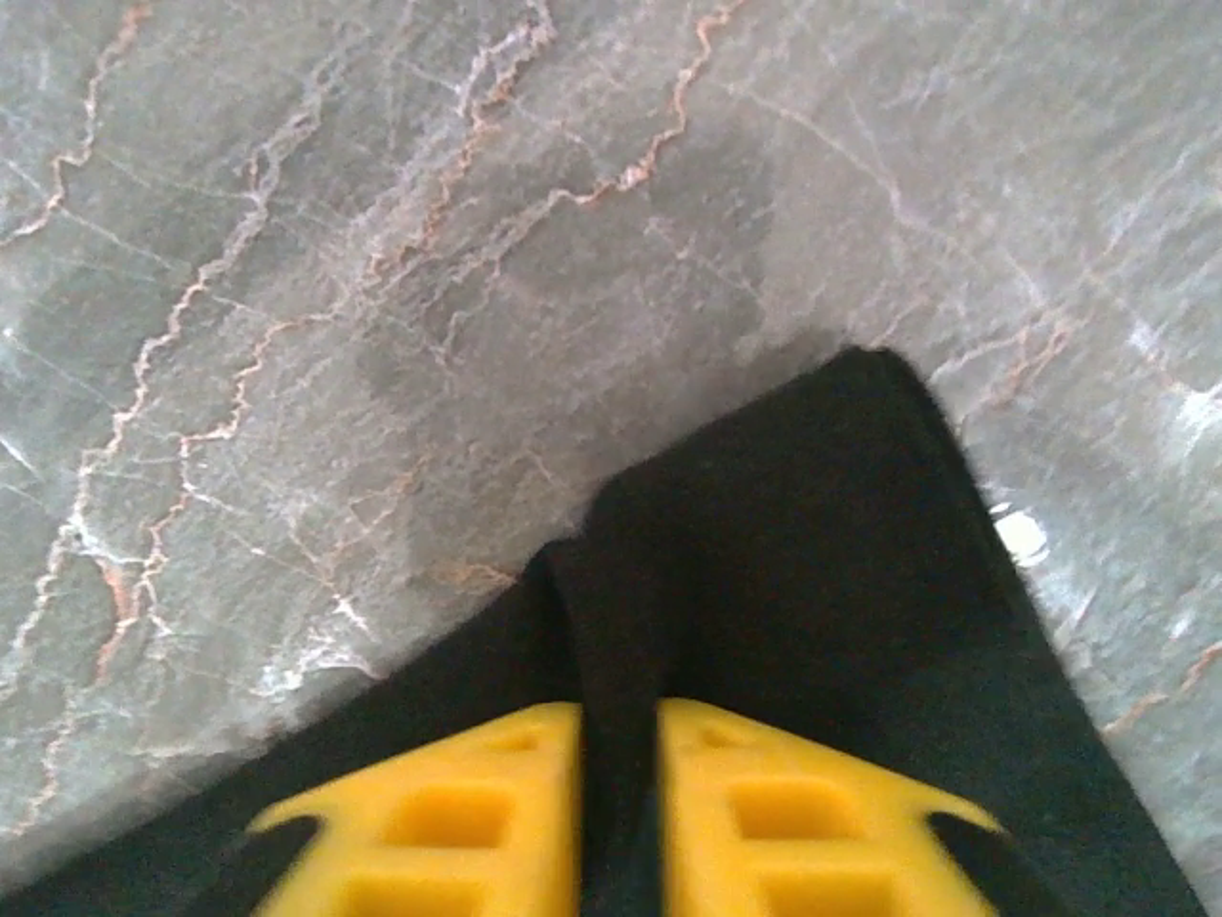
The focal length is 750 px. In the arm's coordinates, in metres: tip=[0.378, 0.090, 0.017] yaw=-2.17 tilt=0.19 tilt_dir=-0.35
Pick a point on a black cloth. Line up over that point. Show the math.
Black cloth: pixel (799, 572)
Going straight down, the gripper lands at: (621, 733)
Gap right in the picture ≈ 0.021 m
Gap up in the picture ≈ 0.021 m
Picture right, in the arm's axes = (cos(yaw), sin(yaw)) = (cos(-2.17), sin(-2.17)) = (-0.564, -0.826)
Picture up, in the arm's axes = (-sin(yaw), cos(yaw)) = (0.826, -0.564)
Move = gap right · picture right + gap up · picture up = 0.021 · (-0.564, -0.826) + 0.021 · (0.826, -0.564) = (0.006, -0.029) m
Goal = tip + move = (0.378, 0.090) + (0.006, -0.029) = (0.384, 0.061) m
Distance to move = √(0.006² + (-0.029)²) = 0.030 m
Already lined up (within 0.02 m)? 0.030 ≥ 0.02, so no
